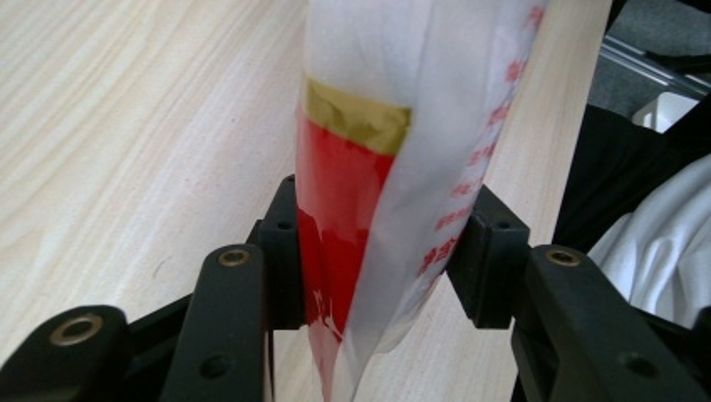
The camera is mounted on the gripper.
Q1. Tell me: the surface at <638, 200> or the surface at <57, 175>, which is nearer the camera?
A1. the surface at <57, 175>

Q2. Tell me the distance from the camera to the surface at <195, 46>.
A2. 21.4 cm

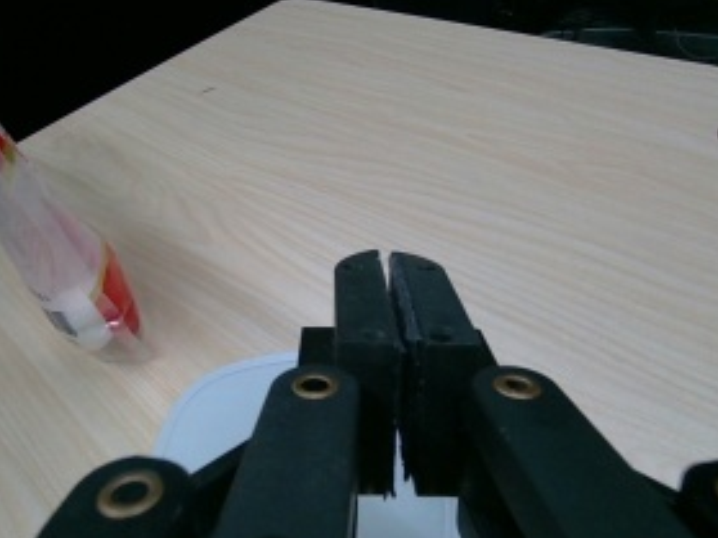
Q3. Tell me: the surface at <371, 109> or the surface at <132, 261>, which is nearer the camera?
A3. the surface at <132, 261>

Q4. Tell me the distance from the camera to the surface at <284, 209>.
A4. 39.3 cm

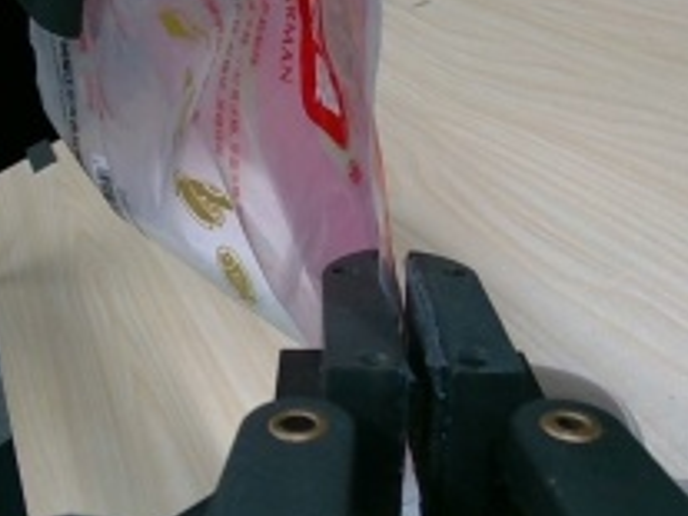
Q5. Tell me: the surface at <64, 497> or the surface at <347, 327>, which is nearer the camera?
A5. the surface at <347, 327>

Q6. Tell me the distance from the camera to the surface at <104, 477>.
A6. 32.2 cm

